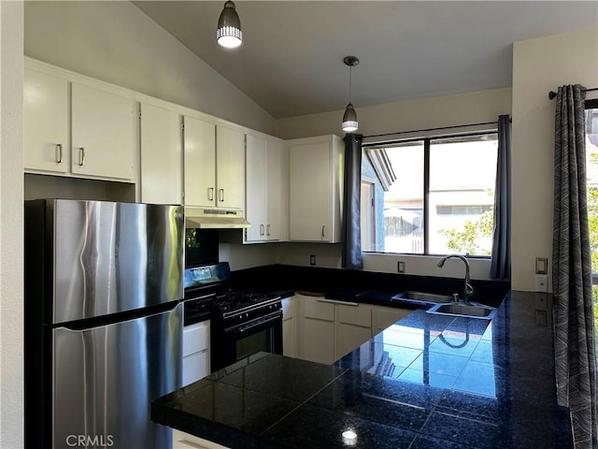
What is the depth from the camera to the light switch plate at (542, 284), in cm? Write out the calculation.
Opposite edges: (542, 274), (542, 292)
Actual size across the line of sight ≈ 11.9 cm
Size in pixels = 292 - 274 = 18 px
Focal length ≈ 390 px
Distance = focal length × actual size / size in pixels = 390 × 11.9 / 18 = 257.8 cm
